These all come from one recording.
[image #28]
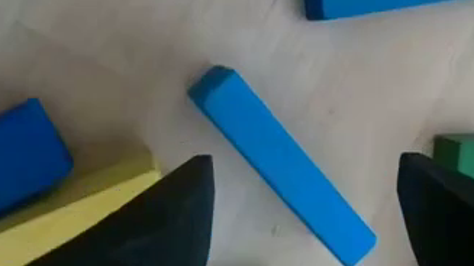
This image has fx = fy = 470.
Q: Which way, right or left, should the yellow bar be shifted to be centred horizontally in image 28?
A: right
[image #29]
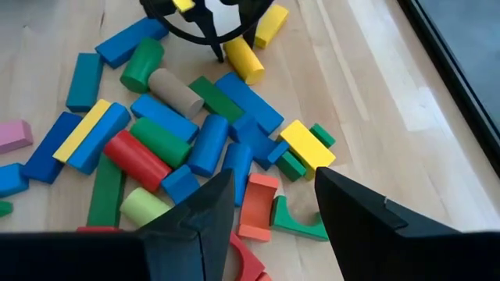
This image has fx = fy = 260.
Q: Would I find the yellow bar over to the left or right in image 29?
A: left
